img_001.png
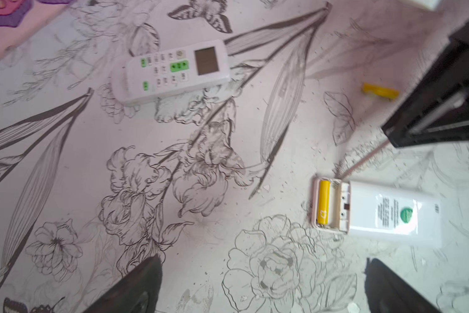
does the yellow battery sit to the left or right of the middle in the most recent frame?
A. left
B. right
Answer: B.
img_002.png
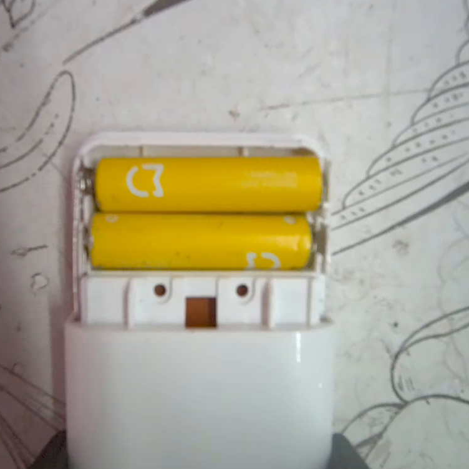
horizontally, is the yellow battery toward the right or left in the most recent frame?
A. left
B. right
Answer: A.
